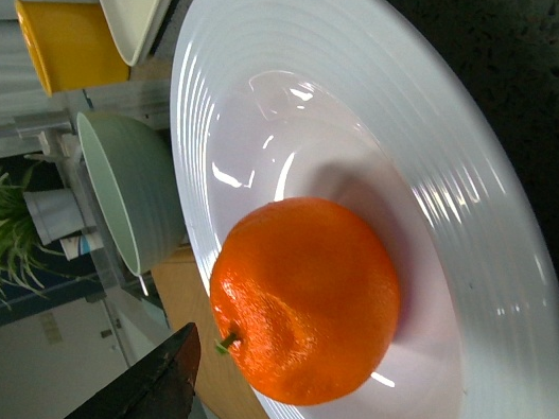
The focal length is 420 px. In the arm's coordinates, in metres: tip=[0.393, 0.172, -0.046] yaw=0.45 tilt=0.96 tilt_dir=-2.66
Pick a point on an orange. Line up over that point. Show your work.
Orange: pixel (306, 287)
Going straight down, the gripper lands at: (488, 270)
Offset right in the picture ≈ -0.029 m
Offset up in the picture ≈ -0.007 m
Picture right, in the arm's axes = (cos(yaw), sin(yaw)) = (cos(0.45), sin(0.45)) = (0.900, 0.435)
Picture up, in the arm's axes = (-sin(yaw), cos(yaw)) = (-0.435, 0.900)
Move = offset right · picture right + offset up · picture up = -0.029 · (0.900, 0.435) + (-0.007) · (-0.435, 0.900) = (-0.023, -0.019) m
Goal = tip + move = (0.393, 0.172) + (-0.023, -0.019) = (0.370, 0.153) m
Distance to move = √((-0.023)² + (-0.019)²) = 0.030 m
Lined up already (within 0.02 m)? 0.030 ≥ 0.02, so no
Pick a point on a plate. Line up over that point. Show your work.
Plate: pixel (488, 346)
Going straight down, the gripper lands at: (488, 270)
Offset right in the picture ≈ 0.022 m
Offset up in the picture ≈ 0.004 m
Picture right, in the arm's axes = (cos(yaw), sin(yaw)) = (cos(0.45), sin(0.45)) = (0.900, 0.435)
Picture up, in the arm's axes = (-sin(yaw), cos(yaw)) = (-0.435, 0.900)
Move = offset right · picture right + offset up · picture up = 0.022 · (0.900, 0.435) + 0.004 · (-0.435, 0.900) = (0.018, 0.013) m
Goal = tip + move = (0.393, 0.172) + (0.018, 0.013) = (0.411, 0.185) m
Distance to move = √(0.018² + 0.013²) = 0.022 m
Lined up already (within 0.02 m)? 0.022 ≥ 0.02, so no
